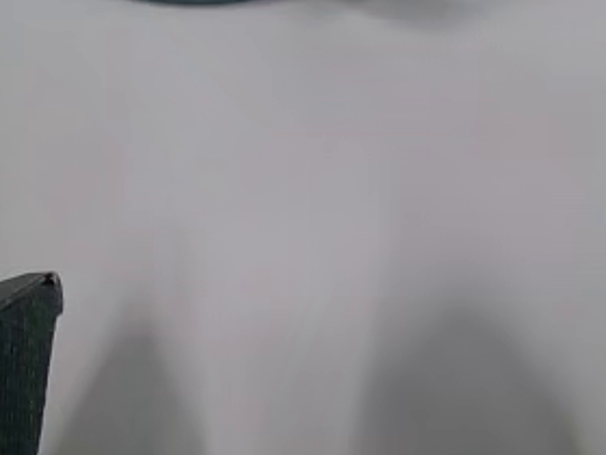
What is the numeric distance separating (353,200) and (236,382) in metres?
0.041

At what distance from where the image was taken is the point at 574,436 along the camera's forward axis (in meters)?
0.114

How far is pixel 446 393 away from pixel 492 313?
0.054ft

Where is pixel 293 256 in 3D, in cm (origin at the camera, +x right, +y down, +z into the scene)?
(-0.2, 0.5, 13.6)

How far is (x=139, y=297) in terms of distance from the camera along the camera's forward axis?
12.8 cm

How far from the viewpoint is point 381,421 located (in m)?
0.115

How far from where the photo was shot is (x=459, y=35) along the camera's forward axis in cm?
18.0

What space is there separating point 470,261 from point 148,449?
0.191ft

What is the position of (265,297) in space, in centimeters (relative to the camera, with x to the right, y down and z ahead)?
(-0.6, 1.1, 12.9)

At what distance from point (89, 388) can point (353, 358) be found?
0.123ft

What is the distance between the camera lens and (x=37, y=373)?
90mm

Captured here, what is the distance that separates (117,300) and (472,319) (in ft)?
0.175

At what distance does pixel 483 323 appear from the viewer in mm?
127

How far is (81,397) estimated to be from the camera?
0.379 ft

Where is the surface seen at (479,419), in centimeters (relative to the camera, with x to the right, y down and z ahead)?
(2.4, 2.6, 11.6)

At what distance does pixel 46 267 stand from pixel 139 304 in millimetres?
17

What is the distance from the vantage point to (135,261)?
13.4 cm

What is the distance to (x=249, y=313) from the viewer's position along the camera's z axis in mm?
127
